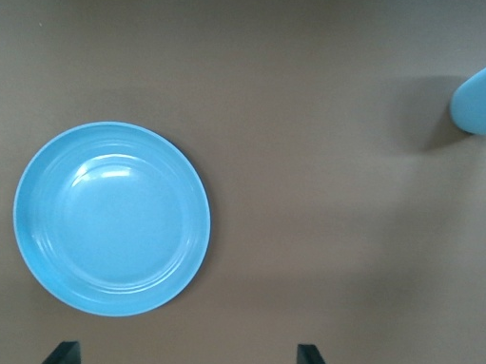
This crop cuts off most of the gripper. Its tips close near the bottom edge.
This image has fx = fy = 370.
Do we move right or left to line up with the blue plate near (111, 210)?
left
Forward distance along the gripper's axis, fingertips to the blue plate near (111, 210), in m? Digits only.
0.232
